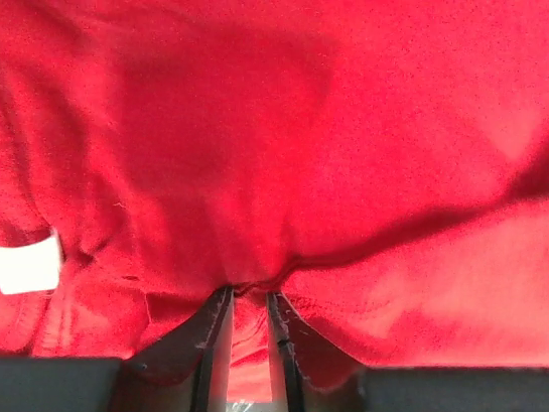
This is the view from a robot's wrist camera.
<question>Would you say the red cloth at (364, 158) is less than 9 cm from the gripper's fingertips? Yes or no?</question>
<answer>yes</answer>
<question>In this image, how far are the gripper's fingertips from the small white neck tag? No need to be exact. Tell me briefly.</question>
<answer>approx 8 cm</answer>
